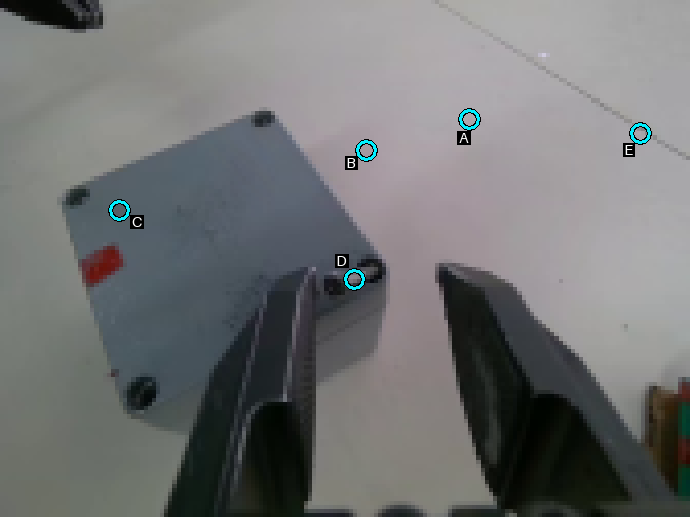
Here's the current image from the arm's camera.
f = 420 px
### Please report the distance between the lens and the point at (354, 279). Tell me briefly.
The point at (354, 279) sits 10.8cm from the camera.

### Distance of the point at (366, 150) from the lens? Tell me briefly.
The distance between the lens and the point at (366, 150) is 21.4cm.

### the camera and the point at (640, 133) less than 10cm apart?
no

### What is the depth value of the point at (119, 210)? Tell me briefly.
The camera sees the point at (119, 210) at a depth of 12.7cm.

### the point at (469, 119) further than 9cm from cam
yes

